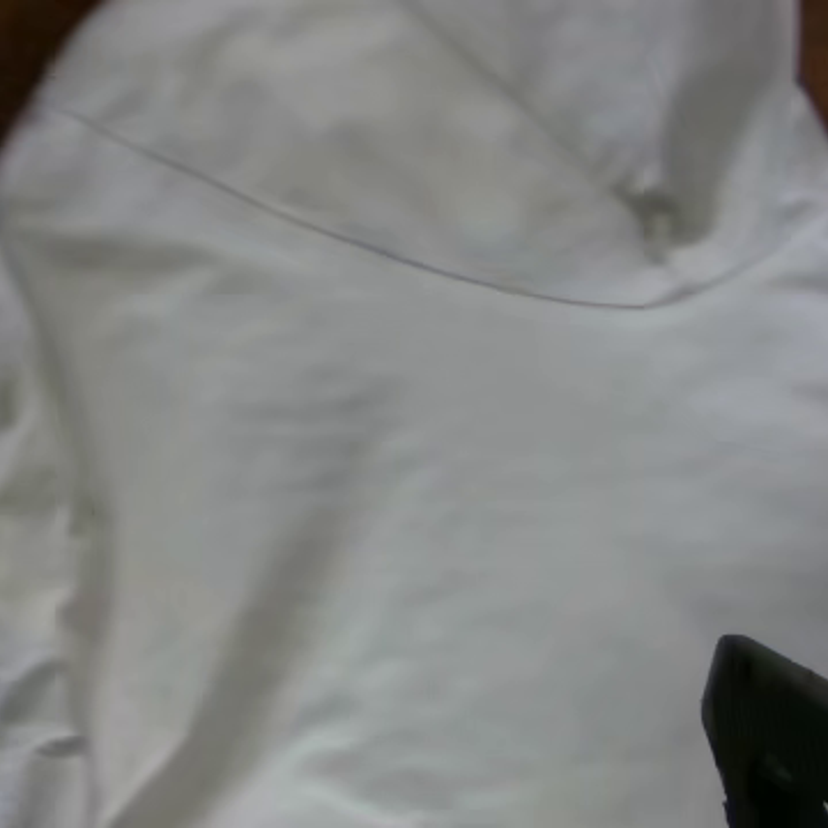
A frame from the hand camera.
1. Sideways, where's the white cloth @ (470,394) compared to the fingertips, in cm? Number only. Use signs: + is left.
-3.5
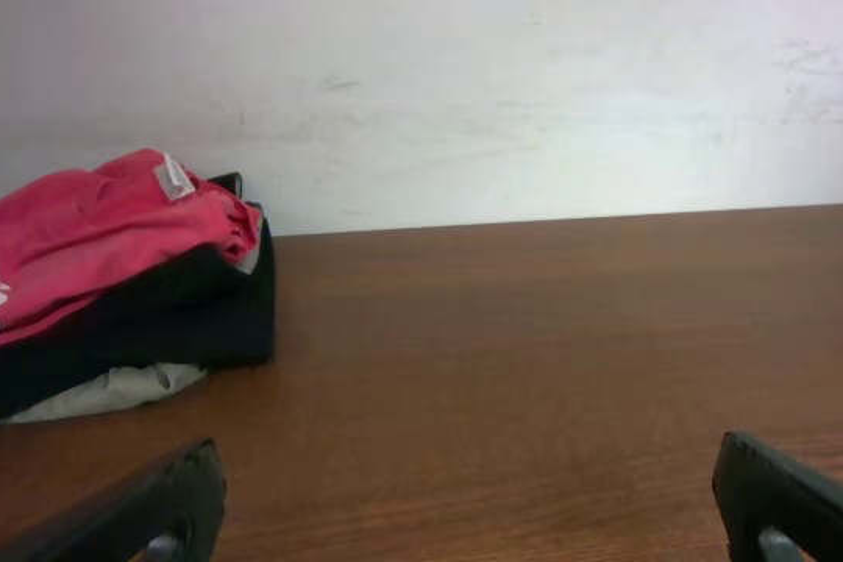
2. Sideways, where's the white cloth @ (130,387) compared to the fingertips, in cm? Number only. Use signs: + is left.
+23.0
